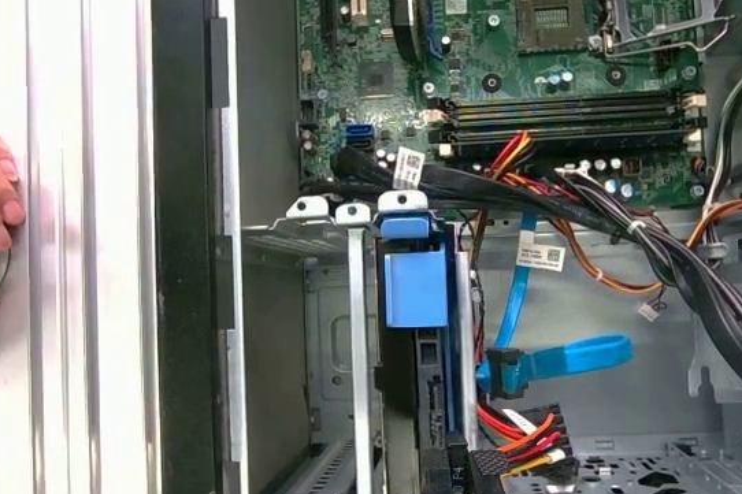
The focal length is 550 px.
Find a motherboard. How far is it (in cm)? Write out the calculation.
Location: (448, 43)
Opposite edges: (300, 69), (700, 69)
Size in pixels = 700 - 300 = 400 px
True size: about 24.3 cm
Distance from the camera = focal length * true size / size in pixels = 550 * 24.3 / 400 = 33.4 cm
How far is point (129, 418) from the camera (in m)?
0.360
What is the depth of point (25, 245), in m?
0.369
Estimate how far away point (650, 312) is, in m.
0.332
